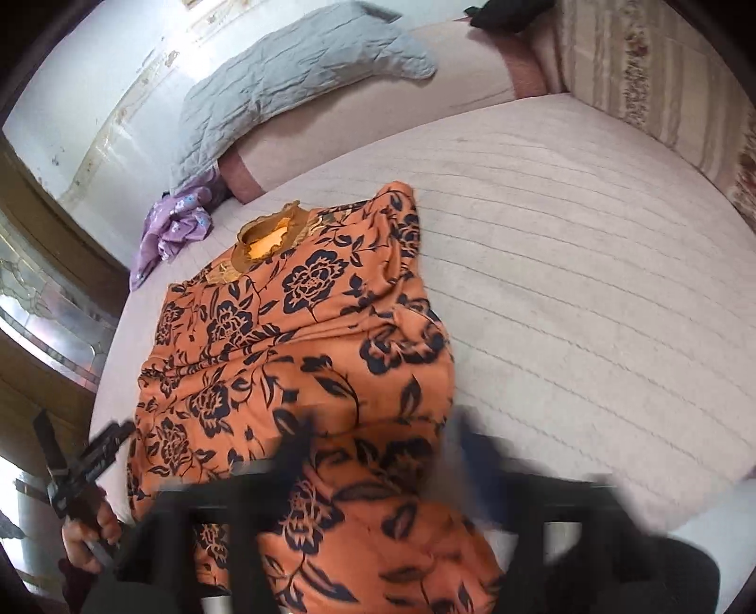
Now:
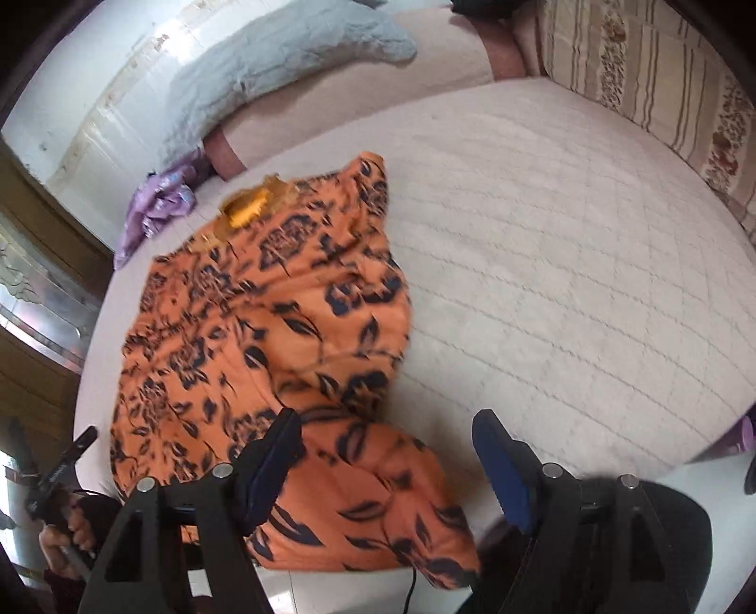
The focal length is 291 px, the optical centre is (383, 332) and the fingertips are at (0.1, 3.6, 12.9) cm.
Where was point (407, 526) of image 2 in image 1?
[448, 590]
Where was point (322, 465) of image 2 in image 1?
[361, 531]
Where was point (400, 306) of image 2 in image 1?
[443, 366]
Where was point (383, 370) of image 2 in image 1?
[426, 437]
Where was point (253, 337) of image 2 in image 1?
[283, 399]
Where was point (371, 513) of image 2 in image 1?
[411, 576]
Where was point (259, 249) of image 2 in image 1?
[282, 287]
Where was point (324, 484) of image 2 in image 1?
[363, 549]
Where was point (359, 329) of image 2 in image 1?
[399, 392]
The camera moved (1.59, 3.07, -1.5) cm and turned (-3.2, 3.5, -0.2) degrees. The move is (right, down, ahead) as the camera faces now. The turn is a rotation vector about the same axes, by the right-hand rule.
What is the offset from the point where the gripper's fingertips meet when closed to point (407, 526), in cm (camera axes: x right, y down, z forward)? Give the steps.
Match in image 1: (448, 590)
Lens distortion: too large to triangulate
Estimated depth ≈ 14.1 cm
Right of the camera ≈ 1.4 cm
Down from the camera ≈ 11.3 cm
From the fingertips = (right, down, depth) - fingertips = (1.4, 11.3, 14.1) - (0.1, 3.6, 12.9) = (1.3, 7.7, 1.2) cm
Between the fingers? no
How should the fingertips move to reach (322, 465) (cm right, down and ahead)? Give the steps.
Match in image 1: (361, 531)
Lens distortion: too large to triangulate
Estimated depth ≈ 17.6 cm
Right of the camera ≈ -4.1 cm
Down from the camera ≈ 8.9 cm
From the fingertips = (right, down, depth) - fingertips = (-4.1, 8.9, 17.6) - (0.1, 3.6, 12.9) = (-4.2, 5.3, 4.7) cm
Between the fingers? no
